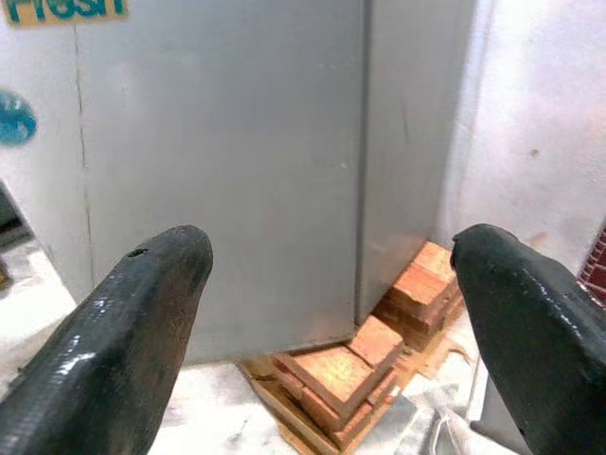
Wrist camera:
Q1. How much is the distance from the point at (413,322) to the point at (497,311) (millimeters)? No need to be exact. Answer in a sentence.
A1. Measured point to point, the point at (413,322) and the point at (497,311) are 808 mm apart.

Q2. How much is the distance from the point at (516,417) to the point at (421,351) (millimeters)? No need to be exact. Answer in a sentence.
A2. Measured point to point, the point at (516,417) and the point at (421,351) are 876 mm apart.

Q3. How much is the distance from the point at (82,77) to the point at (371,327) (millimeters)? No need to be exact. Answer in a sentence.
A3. Measured point to point, the point at (82,77) and the point at (371,327) are 627 mm apart.

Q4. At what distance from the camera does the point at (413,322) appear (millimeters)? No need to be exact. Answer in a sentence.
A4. The camera's distance to the point at (413,322) comes out to 839 mm.

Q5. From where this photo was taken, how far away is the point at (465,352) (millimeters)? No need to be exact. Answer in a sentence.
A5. The camera sees the point at (465,352) at a depth of 913 mm.

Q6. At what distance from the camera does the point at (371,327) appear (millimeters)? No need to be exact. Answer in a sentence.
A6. The depth of the point at (371,327) is 761 mm.

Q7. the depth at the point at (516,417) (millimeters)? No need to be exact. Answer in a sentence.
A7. The point at (516,417) has a depth from the camera of 77 mm.

